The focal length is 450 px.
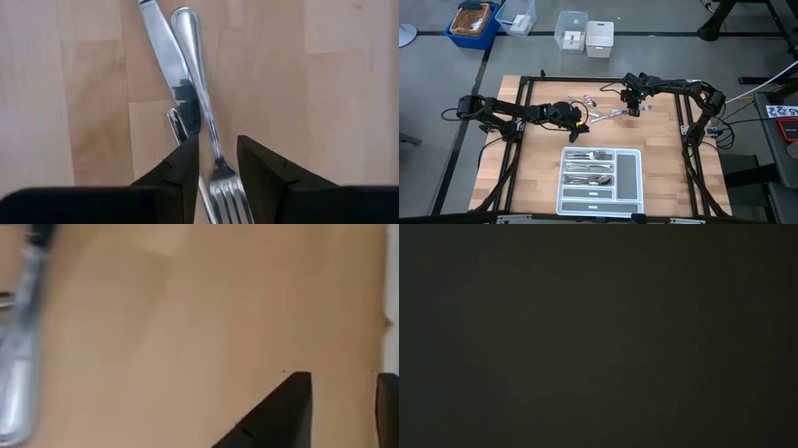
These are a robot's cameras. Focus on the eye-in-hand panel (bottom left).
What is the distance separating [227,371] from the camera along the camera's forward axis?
244 millimetres

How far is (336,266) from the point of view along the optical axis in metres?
0.304

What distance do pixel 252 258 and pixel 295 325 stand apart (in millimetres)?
54

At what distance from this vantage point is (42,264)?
252mm

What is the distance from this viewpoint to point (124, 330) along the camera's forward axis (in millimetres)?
244

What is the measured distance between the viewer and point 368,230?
13.09 inches

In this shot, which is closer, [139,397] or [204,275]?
[139,397]

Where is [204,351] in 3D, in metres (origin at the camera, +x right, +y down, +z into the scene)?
(0.004, 0.008, 0.248)

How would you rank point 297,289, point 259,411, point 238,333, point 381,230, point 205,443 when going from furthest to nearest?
1. point 381,230
2. point 297,289
3. point 238,333
4. point 205,443
5. point 259,411

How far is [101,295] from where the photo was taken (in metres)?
0.251

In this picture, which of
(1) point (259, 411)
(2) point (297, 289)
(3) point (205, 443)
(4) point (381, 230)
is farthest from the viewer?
(4) point (381, 230)

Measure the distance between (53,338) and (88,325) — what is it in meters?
0.018

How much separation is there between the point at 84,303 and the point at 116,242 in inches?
1.81

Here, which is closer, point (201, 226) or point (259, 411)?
point (259, 411)

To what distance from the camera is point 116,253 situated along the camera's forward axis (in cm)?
26.8

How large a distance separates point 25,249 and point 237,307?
0.387ft

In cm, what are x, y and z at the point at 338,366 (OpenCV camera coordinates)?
(8.4, 1.9, 26.1)

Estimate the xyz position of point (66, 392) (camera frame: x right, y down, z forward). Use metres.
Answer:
(-0.059, 0.026, 0.222)

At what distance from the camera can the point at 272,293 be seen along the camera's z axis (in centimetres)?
27.9

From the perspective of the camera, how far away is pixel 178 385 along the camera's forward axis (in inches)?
9.21

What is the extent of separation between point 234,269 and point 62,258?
3.85 inches

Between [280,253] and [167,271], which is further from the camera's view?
[280,253]

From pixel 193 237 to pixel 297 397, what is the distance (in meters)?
0.216
